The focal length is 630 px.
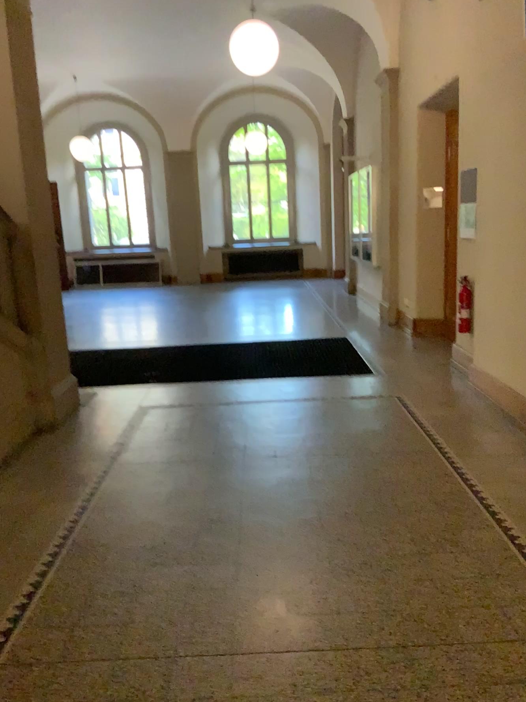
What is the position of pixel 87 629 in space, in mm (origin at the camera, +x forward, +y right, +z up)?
(2345, -647, -1026)

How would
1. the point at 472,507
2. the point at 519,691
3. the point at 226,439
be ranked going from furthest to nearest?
the point at 226,439 > the point at 472,507 > the point at 519,691

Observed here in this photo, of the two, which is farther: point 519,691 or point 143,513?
point 143,513

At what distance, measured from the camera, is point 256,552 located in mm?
2834

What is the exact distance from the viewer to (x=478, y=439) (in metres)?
4.06

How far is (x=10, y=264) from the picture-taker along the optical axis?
4386mm

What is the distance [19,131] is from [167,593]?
11.1 feet

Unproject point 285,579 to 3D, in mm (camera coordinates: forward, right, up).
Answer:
(2617, 95, -939)

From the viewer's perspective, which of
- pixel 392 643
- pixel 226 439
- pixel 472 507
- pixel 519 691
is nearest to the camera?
pixel 519 691

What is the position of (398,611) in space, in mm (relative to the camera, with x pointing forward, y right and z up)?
(2367, 506, -971)

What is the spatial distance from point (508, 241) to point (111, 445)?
3.07 m

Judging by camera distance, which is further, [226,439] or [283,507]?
[226,439]

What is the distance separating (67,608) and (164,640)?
0.47 meters

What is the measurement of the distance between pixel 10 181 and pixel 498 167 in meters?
3.46

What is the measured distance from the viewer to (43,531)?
311 cm

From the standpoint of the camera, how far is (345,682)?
203 cm

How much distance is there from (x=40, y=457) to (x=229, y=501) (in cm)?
150

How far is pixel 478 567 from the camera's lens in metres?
2.63

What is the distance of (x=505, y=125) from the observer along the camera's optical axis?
170 inches

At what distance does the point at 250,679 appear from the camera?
2.06 meters

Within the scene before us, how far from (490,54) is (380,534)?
3.60 m

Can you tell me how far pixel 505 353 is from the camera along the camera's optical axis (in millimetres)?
4490
